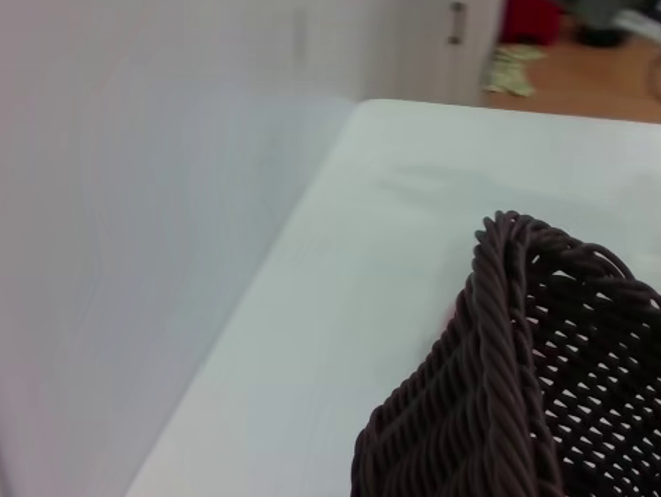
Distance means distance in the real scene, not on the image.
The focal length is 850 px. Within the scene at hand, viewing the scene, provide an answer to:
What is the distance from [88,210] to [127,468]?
17.7 centimetres

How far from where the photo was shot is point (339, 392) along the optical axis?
1.763 feet

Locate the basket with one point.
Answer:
[547, 448]

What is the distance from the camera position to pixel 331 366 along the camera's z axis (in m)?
0.559

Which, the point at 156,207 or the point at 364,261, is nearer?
the point at 156,207

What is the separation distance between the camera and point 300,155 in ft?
2.279

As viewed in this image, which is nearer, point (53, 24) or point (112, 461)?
point (53, 24)

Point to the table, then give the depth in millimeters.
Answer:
(352, 279), 635 millimeters

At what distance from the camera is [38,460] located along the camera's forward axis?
38.7 cm

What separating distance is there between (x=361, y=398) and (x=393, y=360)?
0.135 ft

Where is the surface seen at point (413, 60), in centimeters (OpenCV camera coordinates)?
(10.4, -23.6, 107.4)

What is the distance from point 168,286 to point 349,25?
368 millimetres

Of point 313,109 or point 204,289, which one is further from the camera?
point 313,109

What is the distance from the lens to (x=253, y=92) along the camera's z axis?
556 millimetres

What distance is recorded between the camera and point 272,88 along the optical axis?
59.2cm

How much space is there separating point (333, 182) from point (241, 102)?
0.221m

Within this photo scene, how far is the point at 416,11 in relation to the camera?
1.041 meters

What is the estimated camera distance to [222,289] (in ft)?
1.876

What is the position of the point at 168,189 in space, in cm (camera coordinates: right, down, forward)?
(-8.7, -3.2, 45.5)
